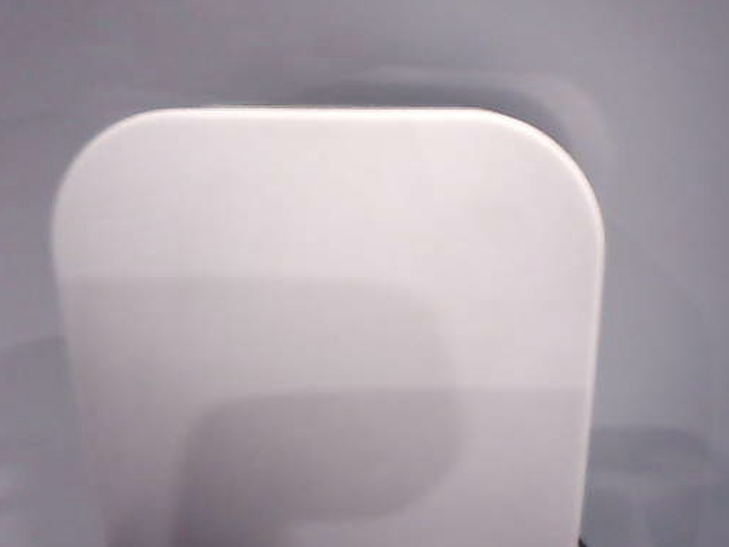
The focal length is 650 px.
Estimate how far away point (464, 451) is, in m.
0.080
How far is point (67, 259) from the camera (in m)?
0.072
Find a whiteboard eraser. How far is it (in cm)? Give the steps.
Position in the image: (331, 388)
Endpoints: (71, 377), (594, 377)
Apparent size = 594 - 71 = 523 px
Real size ≈ 6.1 cm
Distance = focal length × real size / apparent size = 650 × 6.1 / 523 = 7.6 cm
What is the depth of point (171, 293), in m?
0.075
